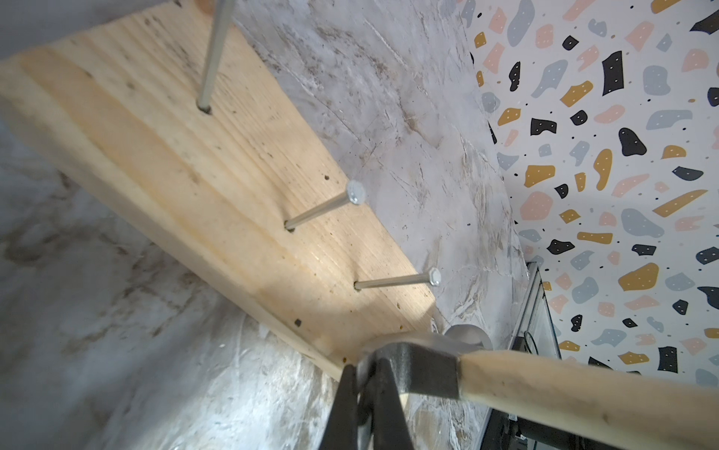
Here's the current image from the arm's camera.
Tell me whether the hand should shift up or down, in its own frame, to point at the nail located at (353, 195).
up
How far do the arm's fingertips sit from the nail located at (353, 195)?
2.5 in
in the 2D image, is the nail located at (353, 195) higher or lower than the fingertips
higher
